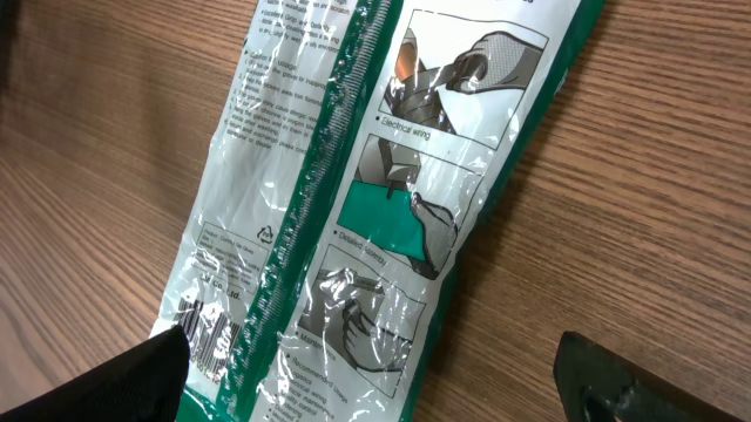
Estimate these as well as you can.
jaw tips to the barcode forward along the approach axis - 6.3 centimeters
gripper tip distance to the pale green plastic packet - 9.2 centimeters
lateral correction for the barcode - left
